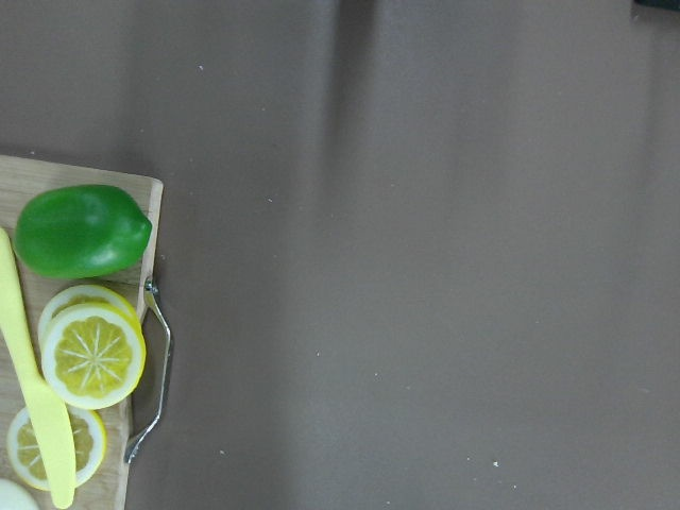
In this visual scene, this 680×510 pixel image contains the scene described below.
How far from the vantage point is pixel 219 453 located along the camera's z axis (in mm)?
315

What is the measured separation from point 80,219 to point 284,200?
0.115 m

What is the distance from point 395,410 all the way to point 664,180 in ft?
0.748

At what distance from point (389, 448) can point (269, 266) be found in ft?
0.464

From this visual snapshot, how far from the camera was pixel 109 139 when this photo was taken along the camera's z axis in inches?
12.07

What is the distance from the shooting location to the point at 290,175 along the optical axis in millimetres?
309

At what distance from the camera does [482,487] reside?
32.0cm

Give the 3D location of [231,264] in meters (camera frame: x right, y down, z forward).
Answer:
(-0.070, 0.007, 0.311)

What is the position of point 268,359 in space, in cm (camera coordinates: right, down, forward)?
(-4.7, 6.8, 31.4)

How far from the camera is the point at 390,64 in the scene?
0.308 m

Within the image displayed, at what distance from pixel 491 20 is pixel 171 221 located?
0.778 ft

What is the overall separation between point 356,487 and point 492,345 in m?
0.127

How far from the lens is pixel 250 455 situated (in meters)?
0.316

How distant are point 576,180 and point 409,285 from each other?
0.126 meters

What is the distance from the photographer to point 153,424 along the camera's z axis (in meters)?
0.312

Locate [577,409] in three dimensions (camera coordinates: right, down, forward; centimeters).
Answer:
(15.4, 10.2, 32.0)

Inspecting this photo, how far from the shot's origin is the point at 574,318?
31.7 centimetres

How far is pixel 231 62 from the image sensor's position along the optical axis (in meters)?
0.306
